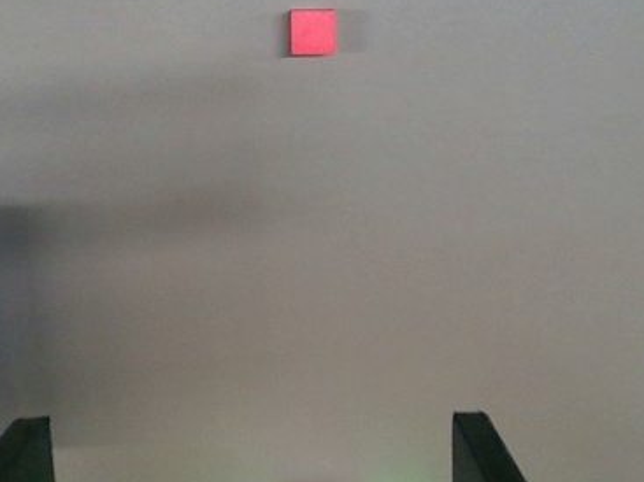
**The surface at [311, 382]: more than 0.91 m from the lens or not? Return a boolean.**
false

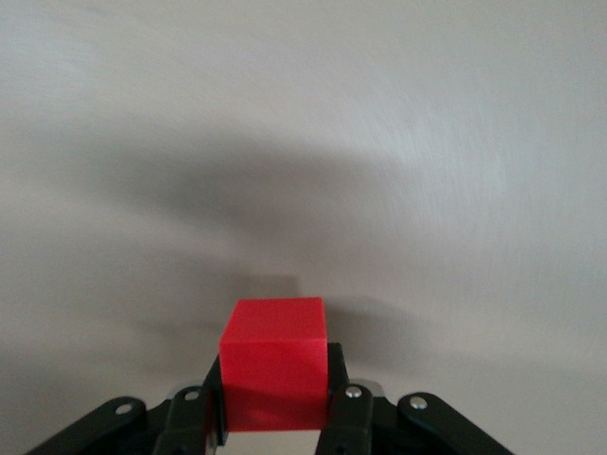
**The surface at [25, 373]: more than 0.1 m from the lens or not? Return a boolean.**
true

